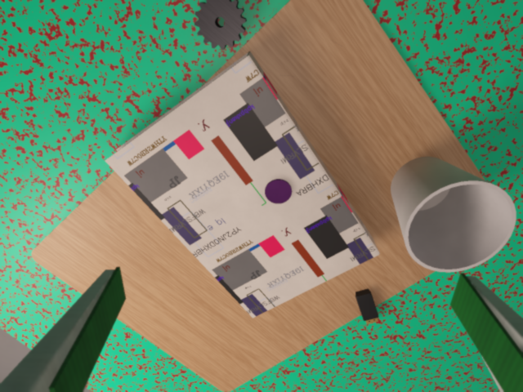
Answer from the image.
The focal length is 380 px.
<question>After a 37 centimetres push forward along its pointing axis, is the end effector still shy of the gear at column 212, row 24? Return JSON.</question>
<answer>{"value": false}</answer>
<question>How much left-right adjustment before the fingers are lined up with the book at column 225, row 184? I need it in cm. Return JSON. Count right as positive.</question>
<answer>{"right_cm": -4.3}</answer>
<question>Determine the left-right offset of the plug at column 367, row 305 from the fingertips. I need it in cm. Return JSON. Count right as positive.</question>
<answer>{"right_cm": 11.3}</answer>
<question>would 50 centimetres of forward travel leave the gripper short of the cup at column 450, row 216
Return JSON.</question>
<answer>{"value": false}</answer>
